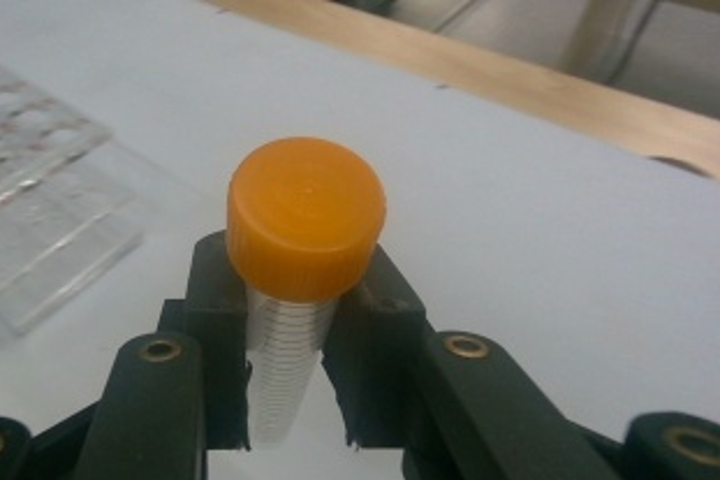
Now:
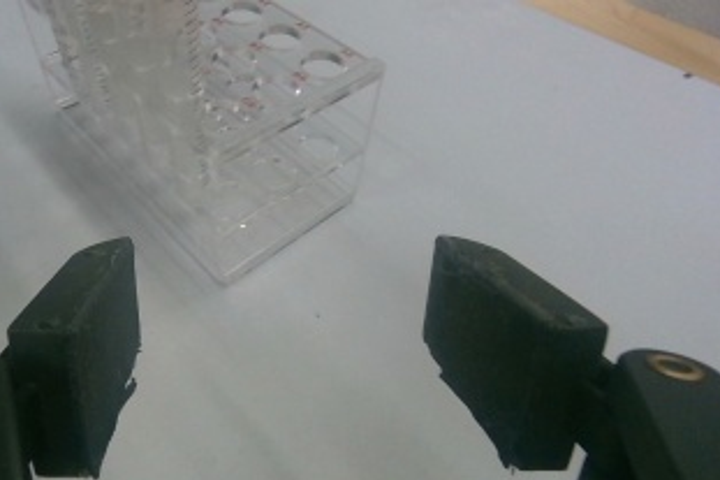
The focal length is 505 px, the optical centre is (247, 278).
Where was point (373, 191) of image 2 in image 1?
[164, 228]
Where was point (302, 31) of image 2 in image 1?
[46, 106]
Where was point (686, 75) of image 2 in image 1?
[439, 86]
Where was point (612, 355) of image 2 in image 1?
hidden
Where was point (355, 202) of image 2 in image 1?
[147, 241]
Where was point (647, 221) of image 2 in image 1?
[398, 218]
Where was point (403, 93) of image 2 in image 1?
[199, 136]
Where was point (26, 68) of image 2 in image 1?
out of view
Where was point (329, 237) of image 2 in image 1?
[121, 276]
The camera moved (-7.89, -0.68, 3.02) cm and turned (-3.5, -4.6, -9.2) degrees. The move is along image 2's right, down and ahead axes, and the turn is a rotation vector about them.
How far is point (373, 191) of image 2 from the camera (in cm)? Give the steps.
Match in image 1: (164, 228)
Lens distortion: small
Corrected for the turn = (164, 228) rotated by (3.5, 4.6, 9.2) degrees = (216, 188)
Parallax in x = 216 - 373 = -157 px
Pixels from centre = 216 - 247 = -31 px
Depth = (focal length · move right - pixels from centre · move ahead) / parallax = (505 · (-7.89) - (-31) · 3.02) / (-157) = (-3984.45 - (-93.62)) / (-157) = -3890.83 / (-157) = 24.8 cm
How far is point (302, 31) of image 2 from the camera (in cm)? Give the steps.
Match in image 1: (46, 106)
Lens distortion: small
Corrected for the turn = (46, 106) rotated by (3.5, 4.6, 9.2) degrees = (119, 49)
Parallax in x = 119 - 302 = -183 px
Pixels from centre = 119 - 247 = -128 px
Depth = (focal length · move right - pixels from centre · move ahead) / parallax = (505 · (-7.89) - (-128) · 3.02) / (-183) = (-3984.45 - (-386.56)) / (-183) = -3597.89 / (-183) = 19.7 cm
